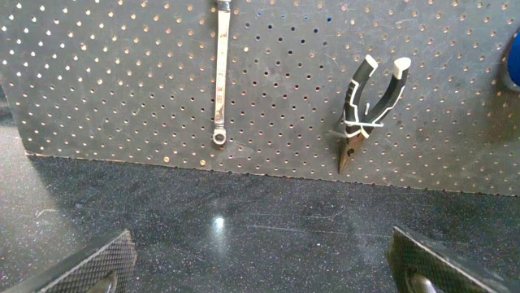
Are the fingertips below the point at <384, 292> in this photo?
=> no
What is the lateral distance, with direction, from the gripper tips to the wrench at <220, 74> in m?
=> left by 0.057 metres
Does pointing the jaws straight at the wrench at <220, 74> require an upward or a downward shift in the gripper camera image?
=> up
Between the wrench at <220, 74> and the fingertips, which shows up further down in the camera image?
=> the fingertips
